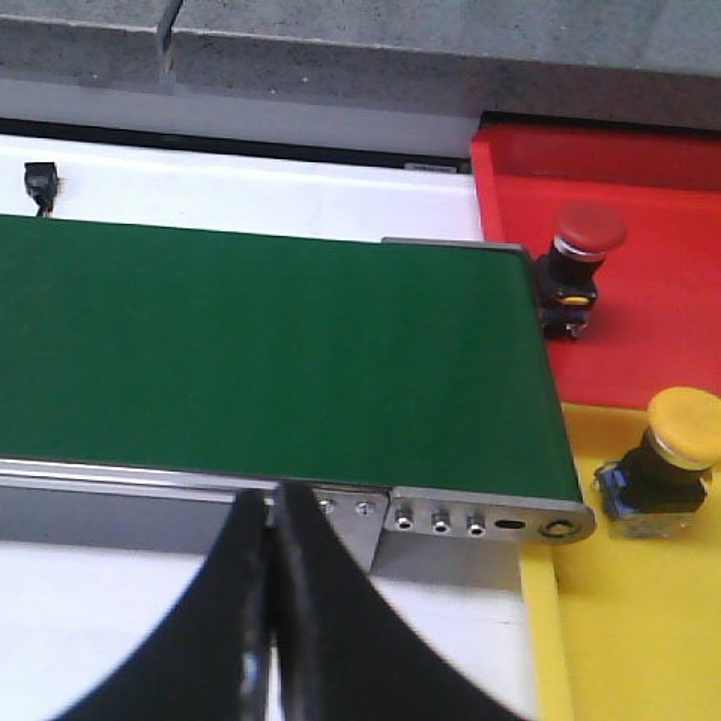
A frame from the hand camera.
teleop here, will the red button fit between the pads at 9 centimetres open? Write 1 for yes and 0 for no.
1
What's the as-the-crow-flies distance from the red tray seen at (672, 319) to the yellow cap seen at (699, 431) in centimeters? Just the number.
17.3
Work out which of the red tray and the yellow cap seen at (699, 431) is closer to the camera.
yellow cap
